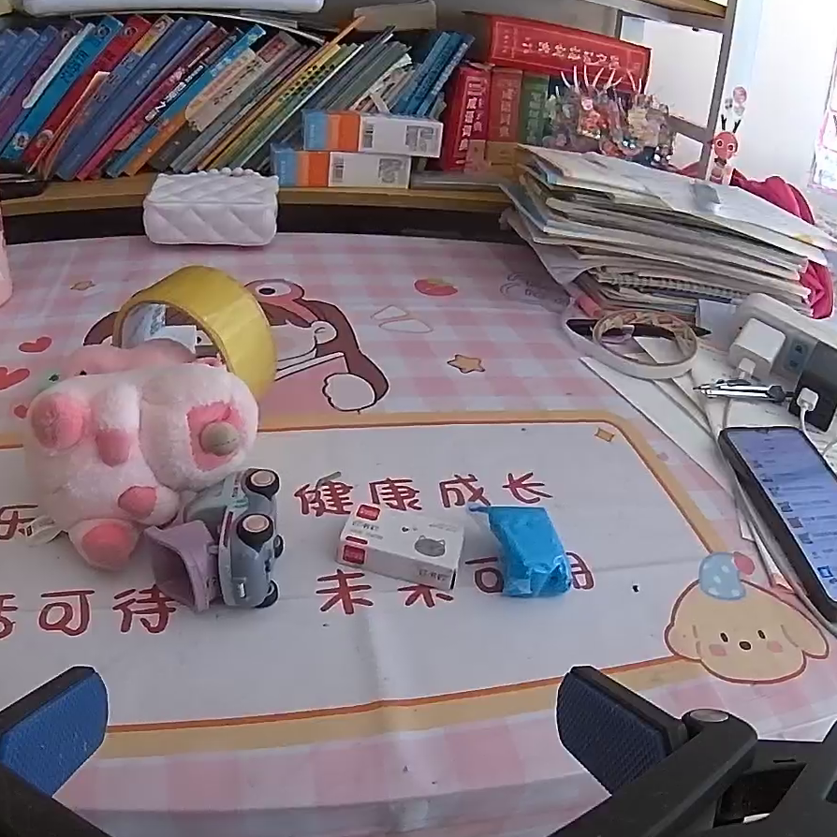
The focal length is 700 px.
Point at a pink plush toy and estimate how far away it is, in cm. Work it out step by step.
Position in the image: (138, 432)
Edge pixels: (43, 509), (210, 365)
Span in pixels = √((210 − 43)² + (509 − 365)²) = 221 px
True span ≈ 9.7 cm
Depth = focal length × true span / span in pixels = 700 × 9.7 / 221 = 30.7 cm
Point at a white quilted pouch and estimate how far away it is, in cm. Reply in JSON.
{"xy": [200, 208], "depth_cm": 58.0}
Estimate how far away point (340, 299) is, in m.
0.54
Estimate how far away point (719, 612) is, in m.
0.30
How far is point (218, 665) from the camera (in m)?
0.27
